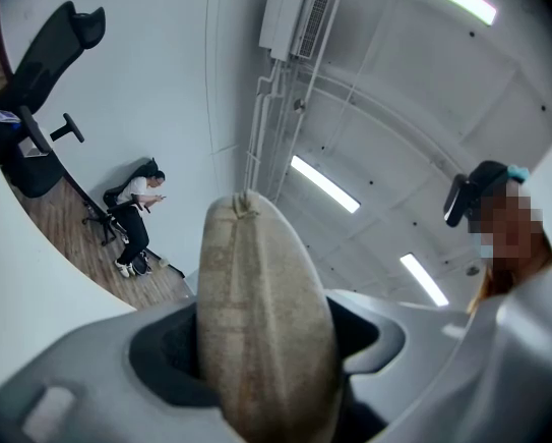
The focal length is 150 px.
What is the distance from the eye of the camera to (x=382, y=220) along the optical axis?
7.679ft

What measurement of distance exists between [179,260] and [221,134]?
3.290 m

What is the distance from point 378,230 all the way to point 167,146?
11.711ft

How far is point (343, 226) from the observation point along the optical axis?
309.9cm

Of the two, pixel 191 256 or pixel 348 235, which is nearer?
pixel 348 235

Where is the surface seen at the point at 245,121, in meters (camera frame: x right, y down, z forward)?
(-0.500, -1.689, 2.267)

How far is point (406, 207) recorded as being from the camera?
1.923m

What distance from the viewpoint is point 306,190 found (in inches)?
128.42

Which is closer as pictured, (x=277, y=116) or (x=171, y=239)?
(x=277, y=116)

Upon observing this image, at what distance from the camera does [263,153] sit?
2.846 metres

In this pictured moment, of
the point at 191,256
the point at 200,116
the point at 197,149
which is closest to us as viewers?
the point at 200,116

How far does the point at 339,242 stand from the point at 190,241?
11.662 feet

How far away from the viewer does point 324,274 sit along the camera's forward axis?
170.03 inches

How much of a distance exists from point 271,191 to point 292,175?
0.746m

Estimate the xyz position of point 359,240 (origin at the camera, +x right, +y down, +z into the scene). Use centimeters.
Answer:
(173.0, 40.6, 297.8)

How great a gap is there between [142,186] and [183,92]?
3.895 feet

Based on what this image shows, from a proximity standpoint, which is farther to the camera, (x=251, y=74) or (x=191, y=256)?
(x=191, y=256)

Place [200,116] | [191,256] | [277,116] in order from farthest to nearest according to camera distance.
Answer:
[191,256] > [277,116] > [200,116]

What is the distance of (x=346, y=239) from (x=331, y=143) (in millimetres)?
2046

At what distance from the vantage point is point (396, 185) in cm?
186.7

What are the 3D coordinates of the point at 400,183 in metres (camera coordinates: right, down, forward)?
(1.761, -0.517, 1.816)

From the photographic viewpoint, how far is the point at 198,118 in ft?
5.358

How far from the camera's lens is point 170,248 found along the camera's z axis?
2.953m
